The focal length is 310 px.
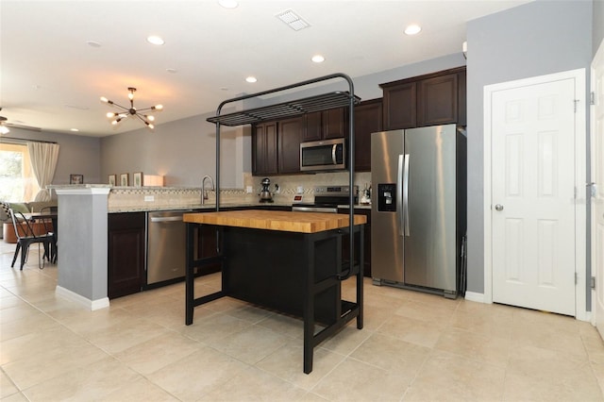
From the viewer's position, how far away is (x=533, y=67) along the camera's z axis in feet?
9.15

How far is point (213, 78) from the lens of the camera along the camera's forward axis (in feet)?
15.3

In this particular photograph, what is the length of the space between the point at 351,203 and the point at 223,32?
241cm

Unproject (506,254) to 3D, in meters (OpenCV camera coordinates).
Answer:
(1.91, 0.50, 2.93)

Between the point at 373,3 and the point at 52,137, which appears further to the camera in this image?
the point at 52,137

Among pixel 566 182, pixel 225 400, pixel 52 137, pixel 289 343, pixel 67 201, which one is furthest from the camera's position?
pixel 52 137

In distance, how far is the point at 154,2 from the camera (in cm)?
275

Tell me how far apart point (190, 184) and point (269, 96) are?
274cm

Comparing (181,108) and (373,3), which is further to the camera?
(181,108)

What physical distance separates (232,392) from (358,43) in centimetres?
353

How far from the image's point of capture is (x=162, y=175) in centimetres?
755

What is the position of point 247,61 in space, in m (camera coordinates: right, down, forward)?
(-0.70, -1.79, 4.05)

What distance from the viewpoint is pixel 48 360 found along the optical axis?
2014mm

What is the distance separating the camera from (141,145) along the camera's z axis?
8.15 m

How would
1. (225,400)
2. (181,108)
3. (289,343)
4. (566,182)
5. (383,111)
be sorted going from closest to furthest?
(225,400) → (289,343) → (566,182) → (383,111) → (181,108)

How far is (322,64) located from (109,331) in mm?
3740

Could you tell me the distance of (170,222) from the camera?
144 inches

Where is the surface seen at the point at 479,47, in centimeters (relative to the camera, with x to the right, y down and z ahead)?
(173, -149, 305)

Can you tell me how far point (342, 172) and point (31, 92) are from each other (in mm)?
5328

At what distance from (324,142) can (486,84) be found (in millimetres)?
2201

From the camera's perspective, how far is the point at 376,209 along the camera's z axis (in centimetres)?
368

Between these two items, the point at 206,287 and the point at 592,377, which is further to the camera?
the point at 206,287

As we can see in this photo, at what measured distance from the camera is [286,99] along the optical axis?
559 cm
